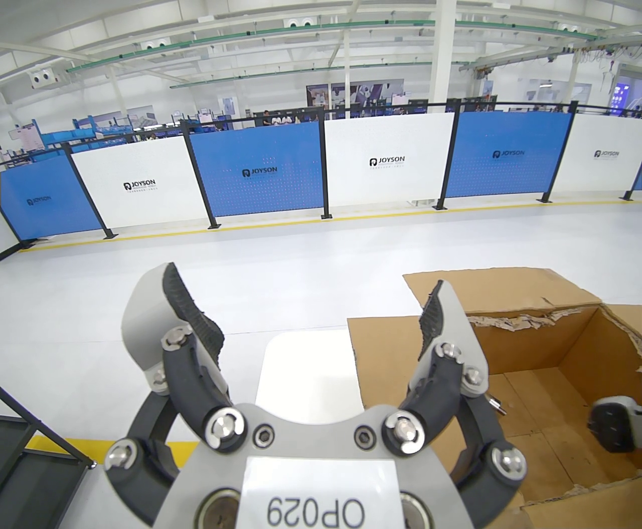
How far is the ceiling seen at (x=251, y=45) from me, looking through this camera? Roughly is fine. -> about 7.5 meters
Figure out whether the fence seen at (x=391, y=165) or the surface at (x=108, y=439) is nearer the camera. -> the surface at (x=108, y=439)
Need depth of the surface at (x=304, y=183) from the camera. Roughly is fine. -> about 2.8 meters
